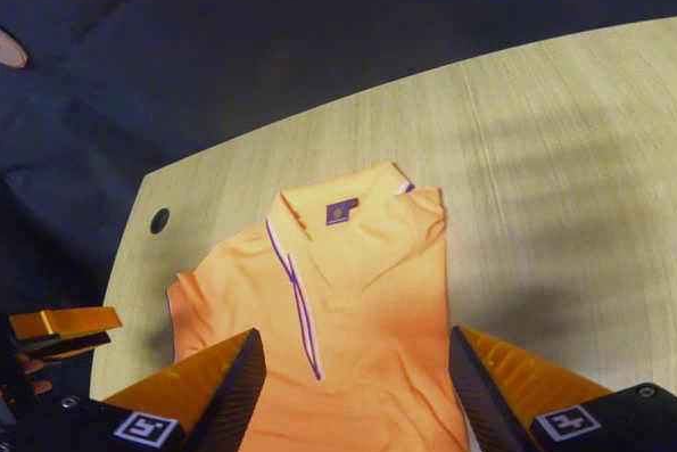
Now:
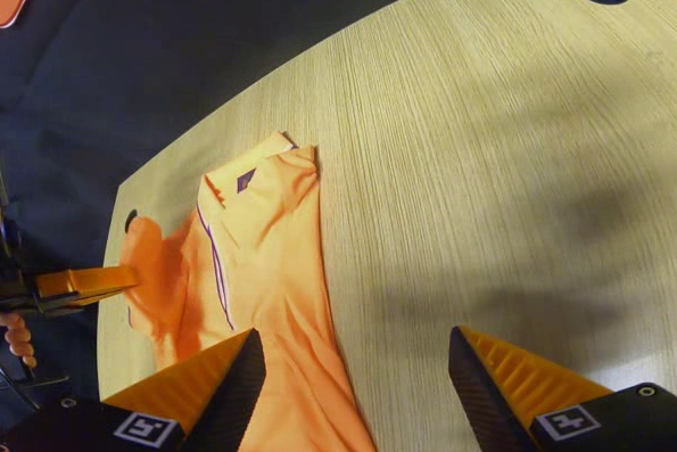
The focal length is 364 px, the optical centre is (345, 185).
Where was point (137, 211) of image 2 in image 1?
[169, 210]
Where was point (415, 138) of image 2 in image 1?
[561, 201]
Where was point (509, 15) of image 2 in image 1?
[644, 89]
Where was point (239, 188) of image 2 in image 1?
[331, 217]
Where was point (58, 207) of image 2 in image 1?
[69, 186]
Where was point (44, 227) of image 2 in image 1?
[48, 203]
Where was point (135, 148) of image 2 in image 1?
[180, 140]
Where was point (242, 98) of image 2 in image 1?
[331, 110]
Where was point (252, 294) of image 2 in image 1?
[352, 345]
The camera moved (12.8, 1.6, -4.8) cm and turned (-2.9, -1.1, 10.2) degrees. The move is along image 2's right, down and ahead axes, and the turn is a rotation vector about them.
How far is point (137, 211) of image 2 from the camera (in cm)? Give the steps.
In image 1: (169, 210)
Lens distortion: too large to triangulate
Depth ~ 63.1 cm
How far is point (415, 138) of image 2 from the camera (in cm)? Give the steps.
In image 1: (561, 201)
Lens distortion: too large to triangulate
Depth ~ 32.3 cm
